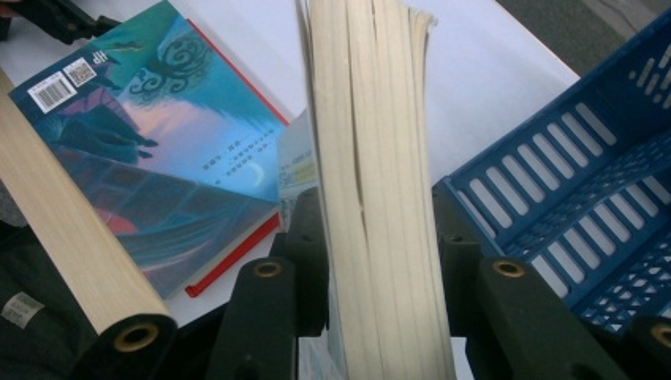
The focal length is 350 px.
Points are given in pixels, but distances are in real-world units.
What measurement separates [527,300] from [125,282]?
35.8cm

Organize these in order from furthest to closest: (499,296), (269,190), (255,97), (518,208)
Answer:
(518,208) > (255,97) > (269,190) > (499,296)

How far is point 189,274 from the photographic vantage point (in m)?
0.273

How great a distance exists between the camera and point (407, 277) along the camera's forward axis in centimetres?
7.4

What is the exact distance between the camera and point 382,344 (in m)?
0.072

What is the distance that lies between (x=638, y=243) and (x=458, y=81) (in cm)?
24.9

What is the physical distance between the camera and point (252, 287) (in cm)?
6.6

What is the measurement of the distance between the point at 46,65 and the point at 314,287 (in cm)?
44.0

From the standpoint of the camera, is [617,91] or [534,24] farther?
[534,24]

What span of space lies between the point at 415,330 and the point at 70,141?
34.3 cm

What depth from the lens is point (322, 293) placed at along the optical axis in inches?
3.11

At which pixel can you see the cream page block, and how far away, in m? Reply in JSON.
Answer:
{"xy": [371, 173], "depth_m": 0.075}

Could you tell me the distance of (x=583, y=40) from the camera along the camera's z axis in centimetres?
123.0

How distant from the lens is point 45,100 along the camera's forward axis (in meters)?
0.307

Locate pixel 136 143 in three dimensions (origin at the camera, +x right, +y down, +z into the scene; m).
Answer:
(-0.173, -0.041, 0.299)

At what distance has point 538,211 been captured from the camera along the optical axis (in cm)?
35.0

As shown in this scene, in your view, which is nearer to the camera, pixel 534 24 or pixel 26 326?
pixel 26 326

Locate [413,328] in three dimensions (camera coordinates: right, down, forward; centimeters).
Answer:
(1.7, 2.9, 7.3)
